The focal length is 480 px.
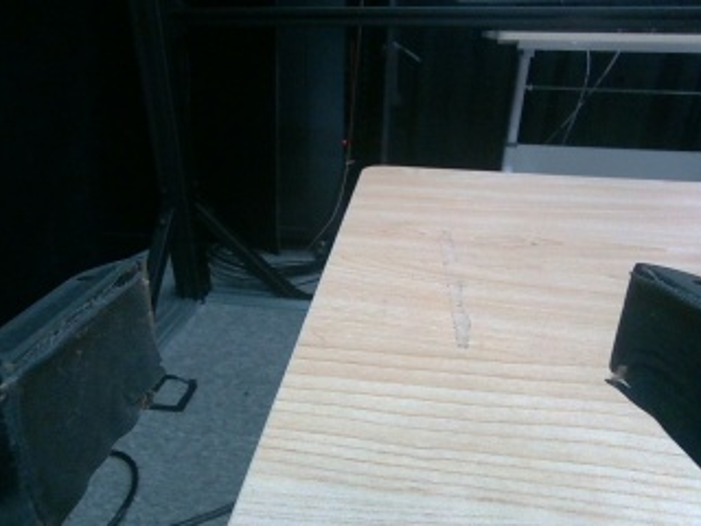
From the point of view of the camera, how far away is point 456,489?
161 mm

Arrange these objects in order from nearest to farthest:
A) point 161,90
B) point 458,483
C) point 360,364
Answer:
point 458,483
point 360,364
point 161,90

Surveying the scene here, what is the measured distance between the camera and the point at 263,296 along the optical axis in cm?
107.8

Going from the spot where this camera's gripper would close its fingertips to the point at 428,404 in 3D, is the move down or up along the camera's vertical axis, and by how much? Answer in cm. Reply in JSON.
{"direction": "down", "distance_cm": 5.1}

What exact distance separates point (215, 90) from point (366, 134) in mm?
371

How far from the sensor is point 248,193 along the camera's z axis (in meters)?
1.225

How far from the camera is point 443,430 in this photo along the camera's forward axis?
18.4 cm

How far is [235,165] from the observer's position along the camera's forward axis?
1181 millimetres

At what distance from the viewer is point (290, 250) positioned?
1306 millimetres

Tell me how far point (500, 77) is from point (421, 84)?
7.18 inches

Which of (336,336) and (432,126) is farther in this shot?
(432,126)

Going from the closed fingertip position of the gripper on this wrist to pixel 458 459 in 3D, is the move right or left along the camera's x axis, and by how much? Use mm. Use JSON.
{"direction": "right", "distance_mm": 32}

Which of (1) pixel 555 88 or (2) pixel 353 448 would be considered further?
(1) pixel 555 88

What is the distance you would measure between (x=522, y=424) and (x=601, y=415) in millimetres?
35

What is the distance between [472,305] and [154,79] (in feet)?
2.513

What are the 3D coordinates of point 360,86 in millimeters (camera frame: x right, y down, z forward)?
(22, -417, 1124)

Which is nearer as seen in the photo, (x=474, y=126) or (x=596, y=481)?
(x=596, y=481)

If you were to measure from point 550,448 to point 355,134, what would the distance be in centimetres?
107.3

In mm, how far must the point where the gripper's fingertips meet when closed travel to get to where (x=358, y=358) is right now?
115

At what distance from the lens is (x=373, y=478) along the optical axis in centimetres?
16.2

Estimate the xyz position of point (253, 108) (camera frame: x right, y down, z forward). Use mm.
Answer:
(-229, -362, 1109)

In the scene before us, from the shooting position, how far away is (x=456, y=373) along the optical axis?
21.4 centimetres

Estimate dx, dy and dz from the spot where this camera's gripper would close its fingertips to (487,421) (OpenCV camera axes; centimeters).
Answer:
(4.7, 5.5, 7.5)

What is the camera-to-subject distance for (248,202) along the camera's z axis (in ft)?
4.069

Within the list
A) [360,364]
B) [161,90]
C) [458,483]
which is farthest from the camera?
[161,90]

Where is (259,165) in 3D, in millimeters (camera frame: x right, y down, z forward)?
(-228, -243, 1182)

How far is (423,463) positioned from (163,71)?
2.724 feet
